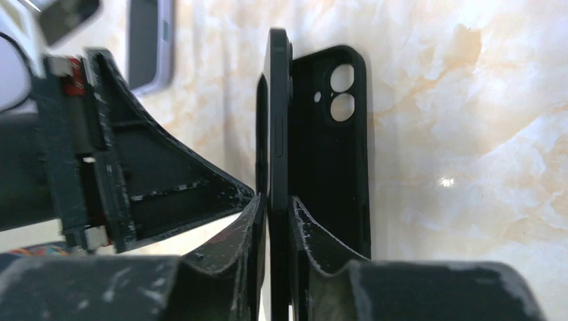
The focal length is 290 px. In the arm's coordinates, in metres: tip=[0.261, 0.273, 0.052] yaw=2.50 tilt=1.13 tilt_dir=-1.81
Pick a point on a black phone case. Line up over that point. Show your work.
Black phone case: at (328, 176)
Where the gripper would land: (317, 201)
Gap right in the image ≈ 0.012 m
Gap up in the image ≈ 0.014 m
Image right, in the arm's axes = (cos(yaw), sin(yaw)) = (cos(2.50), sin(2.50)) = (-0.801, 0.598)
Image up, in the arm's axes = (-sin(yaw), cos(yaw)) = (-0.598, -0.801)
Move = gap right × image right + gap up × image up = 0.012 × (-0.801, 0.598) + 0.014 × (-0.598, -0.801) = (-0.018, -0.004) m
New position = tip + move = (0.261, 0.273) + (-0.018, -0.004) = (0.243, 0.269) m
Distance to move = √((-0.018)² + (-0.004)²) = 0.018 m
Already lined up (within 0.02 m)? 0.018 < 0.02, so yes
